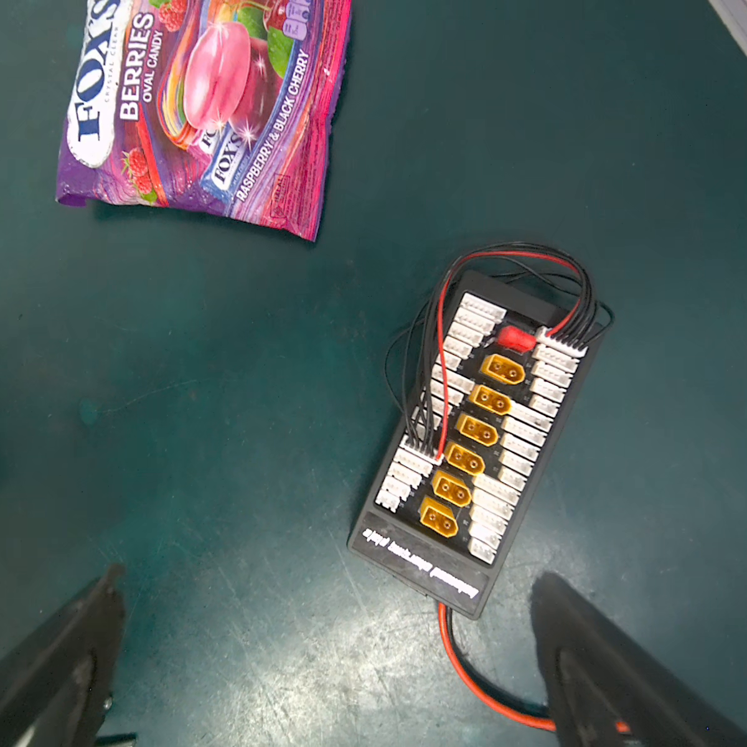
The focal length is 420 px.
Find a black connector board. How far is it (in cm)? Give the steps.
Position in the image: (424, 540)
Endpoints: (408, 584), (533, 296)
Apparent size = sqrt((533 - 408)^2 + (584 - 296)^2) = 314 px
True size: about 13.6 cm
Distance = focal length * true size / apparent size = 420 * 13.6 / 314 = 18.2 cm
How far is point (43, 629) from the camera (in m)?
0.07
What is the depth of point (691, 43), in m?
0.21
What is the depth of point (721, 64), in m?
0.20
